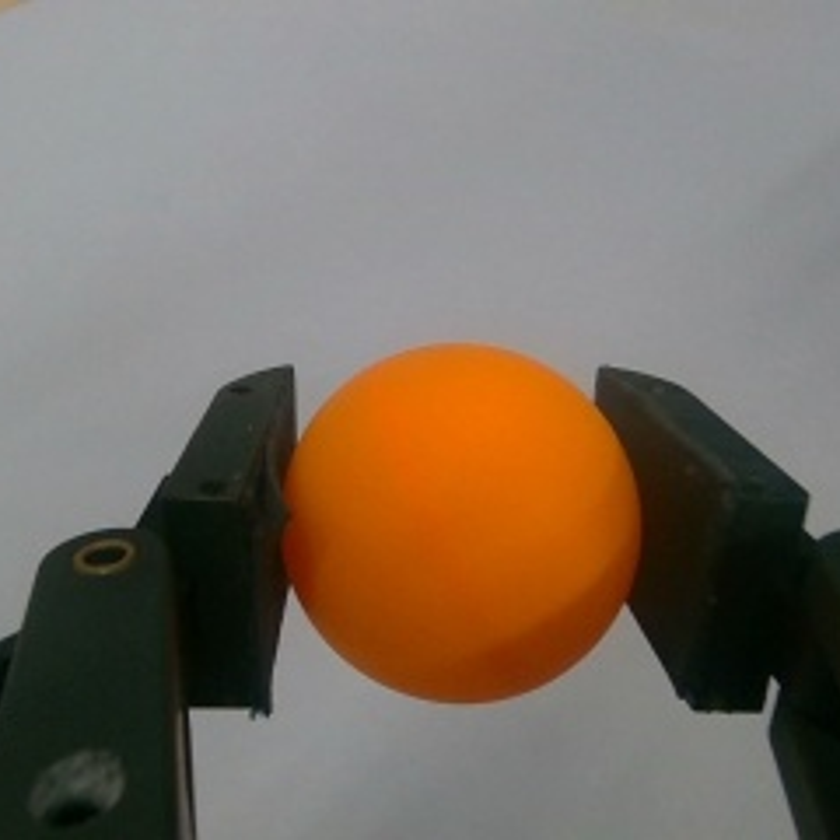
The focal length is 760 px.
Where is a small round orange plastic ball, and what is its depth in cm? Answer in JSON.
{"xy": [463, 533], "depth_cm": 7.8}
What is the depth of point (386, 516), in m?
0.08
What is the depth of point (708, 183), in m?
0.32
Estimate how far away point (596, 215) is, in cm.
30.1
